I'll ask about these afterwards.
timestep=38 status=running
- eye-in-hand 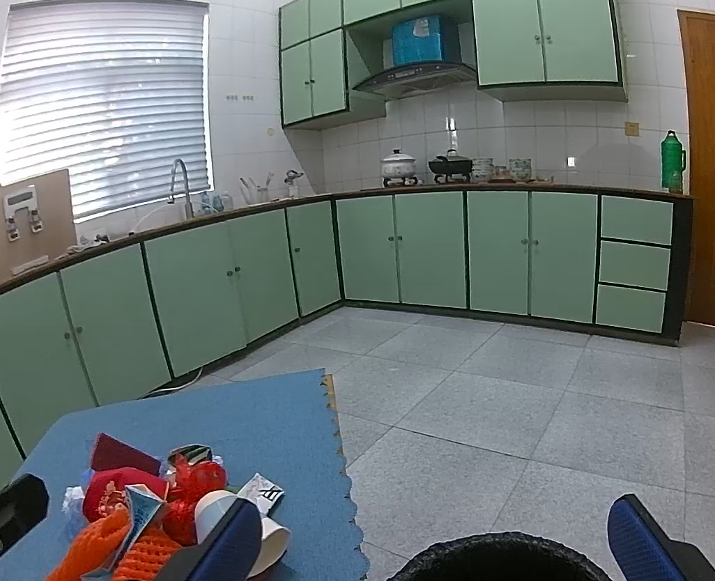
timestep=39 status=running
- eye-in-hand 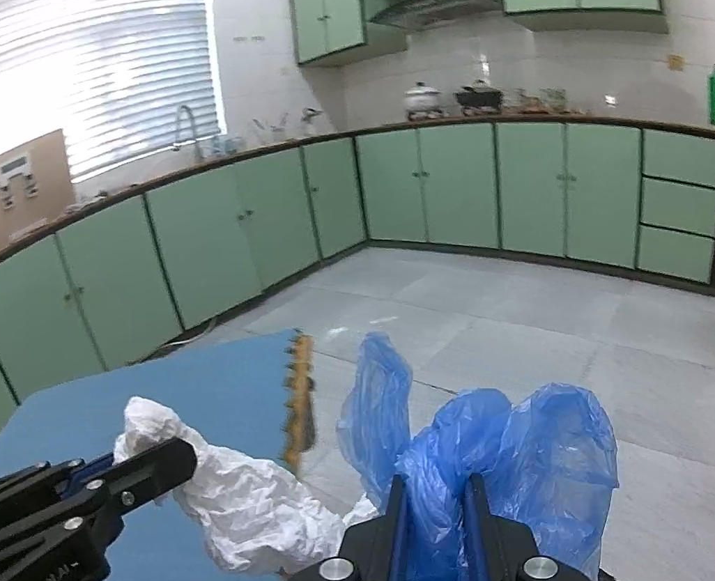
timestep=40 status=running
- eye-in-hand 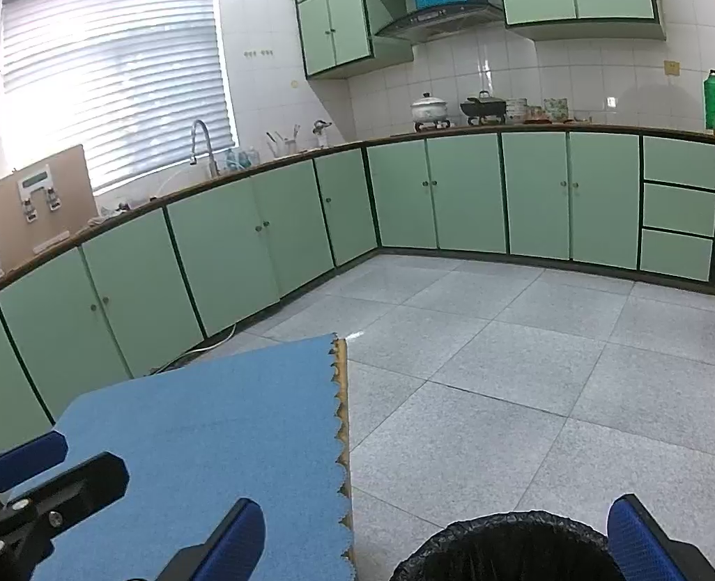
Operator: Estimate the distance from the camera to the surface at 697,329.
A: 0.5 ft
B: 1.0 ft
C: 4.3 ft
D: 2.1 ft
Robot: C
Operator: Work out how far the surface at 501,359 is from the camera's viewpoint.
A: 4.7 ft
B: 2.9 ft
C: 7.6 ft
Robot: A
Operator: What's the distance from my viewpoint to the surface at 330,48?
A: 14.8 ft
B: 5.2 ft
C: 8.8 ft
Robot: C
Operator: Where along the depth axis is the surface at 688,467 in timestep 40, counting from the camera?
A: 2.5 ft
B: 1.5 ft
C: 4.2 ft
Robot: A
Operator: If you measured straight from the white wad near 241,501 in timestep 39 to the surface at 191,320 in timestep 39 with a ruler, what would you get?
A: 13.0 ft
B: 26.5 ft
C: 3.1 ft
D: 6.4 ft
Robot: D
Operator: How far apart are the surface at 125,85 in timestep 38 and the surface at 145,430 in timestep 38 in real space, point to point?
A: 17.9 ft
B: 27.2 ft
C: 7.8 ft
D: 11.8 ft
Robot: C
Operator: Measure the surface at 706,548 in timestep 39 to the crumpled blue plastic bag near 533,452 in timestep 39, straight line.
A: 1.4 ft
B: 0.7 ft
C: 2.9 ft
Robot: C
